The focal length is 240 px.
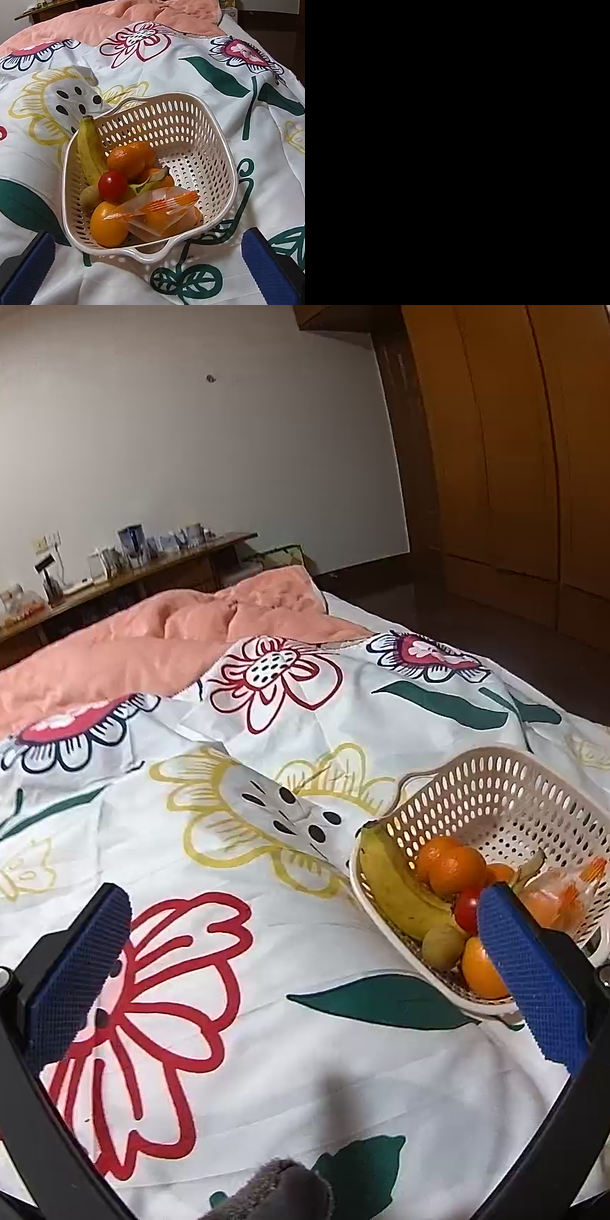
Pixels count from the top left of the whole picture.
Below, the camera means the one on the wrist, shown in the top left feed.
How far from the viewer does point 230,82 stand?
37.8cm

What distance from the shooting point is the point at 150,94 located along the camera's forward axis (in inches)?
14.68

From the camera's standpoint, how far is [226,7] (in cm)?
233.2

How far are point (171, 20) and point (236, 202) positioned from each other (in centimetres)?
79.0

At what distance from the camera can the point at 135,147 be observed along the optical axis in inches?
10.43

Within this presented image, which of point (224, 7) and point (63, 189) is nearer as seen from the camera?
point (63, 189)

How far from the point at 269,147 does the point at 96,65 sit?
0.40 metres

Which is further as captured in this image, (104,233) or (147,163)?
(147,163)

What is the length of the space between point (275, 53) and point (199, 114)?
2.17 m

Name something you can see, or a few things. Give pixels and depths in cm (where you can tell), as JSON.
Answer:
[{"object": "brownish-green kiwi", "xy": [90, 197], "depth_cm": 23.4}, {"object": "cream perforated plastic basket", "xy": [150, 175]}, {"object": "white flowered bedspread", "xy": [135, 304], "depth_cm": 15.5}, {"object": "yellow banana", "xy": [90, 150], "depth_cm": 25.6}, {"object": "salmon-pink quilt", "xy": [150, 14], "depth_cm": 88.0}]

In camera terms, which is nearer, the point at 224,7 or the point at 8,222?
the point at 8,222

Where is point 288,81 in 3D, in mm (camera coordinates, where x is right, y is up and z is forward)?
(360, 190, 541)

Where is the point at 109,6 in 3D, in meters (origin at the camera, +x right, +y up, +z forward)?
(-0.212, 0.749, 1.048)

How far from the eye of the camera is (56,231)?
19.5 centimetres

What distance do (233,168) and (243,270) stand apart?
88 millimetres

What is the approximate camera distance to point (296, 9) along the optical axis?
7.845ft

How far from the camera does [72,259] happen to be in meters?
0.19

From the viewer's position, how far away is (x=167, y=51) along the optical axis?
1.441 ft
